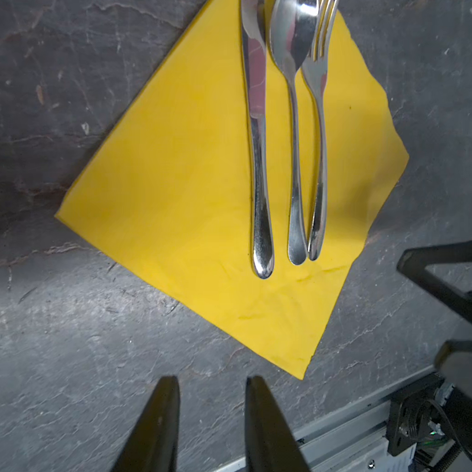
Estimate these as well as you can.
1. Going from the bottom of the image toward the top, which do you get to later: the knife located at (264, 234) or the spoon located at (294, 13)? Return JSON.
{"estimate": "the spoon"}
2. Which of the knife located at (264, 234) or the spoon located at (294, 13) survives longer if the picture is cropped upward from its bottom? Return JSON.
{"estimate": "the spoon"}
